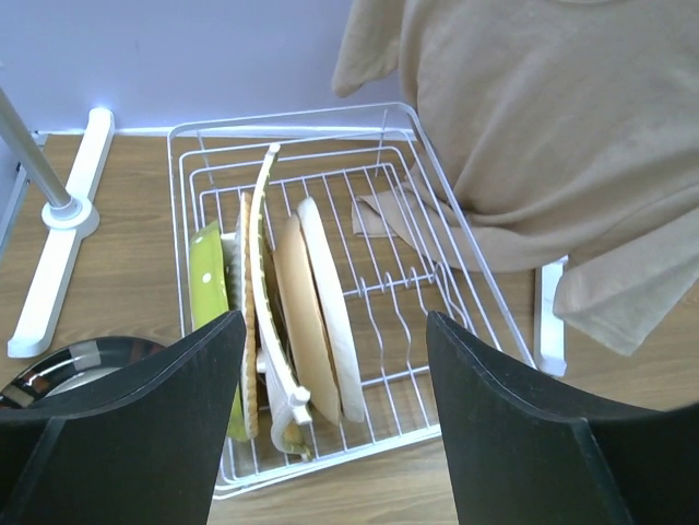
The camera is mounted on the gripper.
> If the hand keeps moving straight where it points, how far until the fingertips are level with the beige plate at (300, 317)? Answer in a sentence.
Moving straight along its axis, the tool tip reaches the level of the beige plate at (300, 317) after 96 mm.
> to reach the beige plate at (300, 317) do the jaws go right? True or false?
False
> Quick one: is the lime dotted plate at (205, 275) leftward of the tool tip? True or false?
True
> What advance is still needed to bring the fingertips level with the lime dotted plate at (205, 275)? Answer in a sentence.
The remaining forward travel before the fingers are even with the lime dotted plate at (205, 275) is 113 mm.
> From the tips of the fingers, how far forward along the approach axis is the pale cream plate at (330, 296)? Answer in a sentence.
For the fingertips to be even with the pale cream plate at (330, 296), the arm must advance 98 mm.
